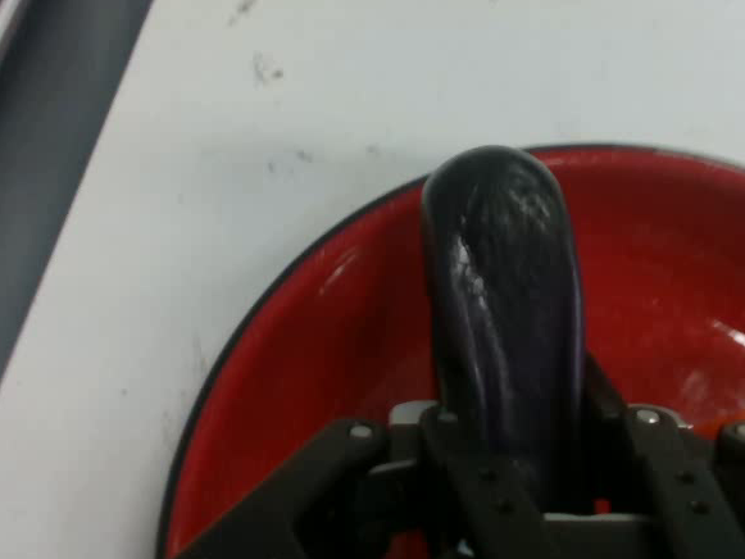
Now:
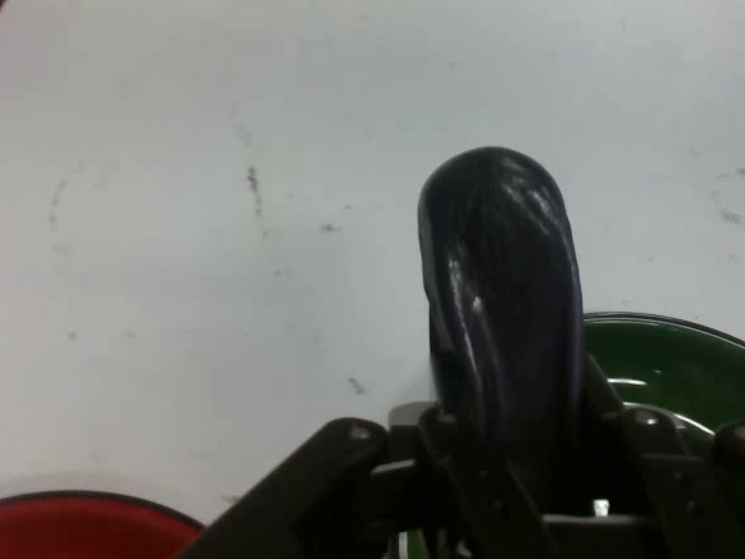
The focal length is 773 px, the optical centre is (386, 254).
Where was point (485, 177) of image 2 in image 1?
moved
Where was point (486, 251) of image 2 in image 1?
moved
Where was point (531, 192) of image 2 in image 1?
moved
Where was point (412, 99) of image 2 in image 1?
out of view
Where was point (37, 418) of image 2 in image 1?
[474, 91]
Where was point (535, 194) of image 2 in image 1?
moved
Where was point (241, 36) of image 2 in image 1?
out of view
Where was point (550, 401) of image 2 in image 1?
moved
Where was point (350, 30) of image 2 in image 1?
out of view
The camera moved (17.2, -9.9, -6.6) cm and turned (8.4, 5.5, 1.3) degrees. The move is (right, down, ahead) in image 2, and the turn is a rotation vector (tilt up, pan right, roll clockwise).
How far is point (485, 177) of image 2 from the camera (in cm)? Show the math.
In image 1: it moved, so can't triangulate
Estimated depth ≈ 17.4 cm
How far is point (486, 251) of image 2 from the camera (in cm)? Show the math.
In image 1: it moved, so can't triangulate
Estimated depth ≈ 16.7 cm
